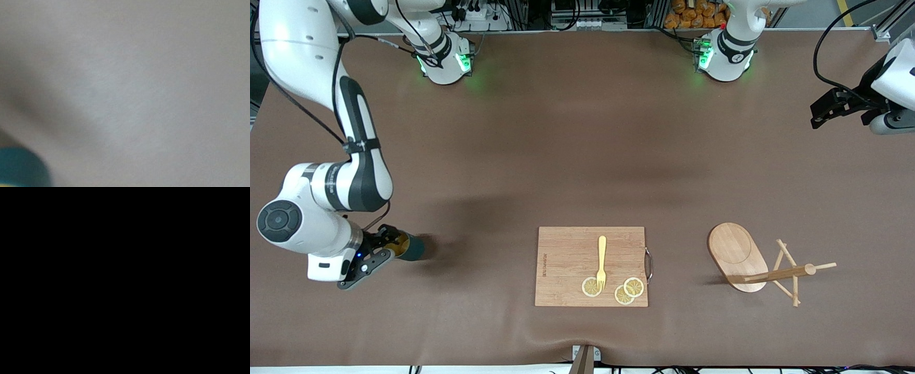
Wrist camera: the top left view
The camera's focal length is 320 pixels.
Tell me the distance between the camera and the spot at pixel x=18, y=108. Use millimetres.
269 mm
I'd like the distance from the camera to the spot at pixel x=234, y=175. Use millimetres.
326 mm
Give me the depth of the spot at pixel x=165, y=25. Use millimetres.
292 mm
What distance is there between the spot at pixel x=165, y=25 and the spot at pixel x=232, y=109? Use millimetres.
102 mm
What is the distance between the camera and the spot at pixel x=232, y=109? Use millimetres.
317 mm
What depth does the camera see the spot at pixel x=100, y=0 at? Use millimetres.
277 mm
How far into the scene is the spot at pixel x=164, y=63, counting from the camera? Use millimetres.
296 mm
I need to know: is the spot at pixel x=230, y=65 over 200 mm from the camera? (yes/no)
yes
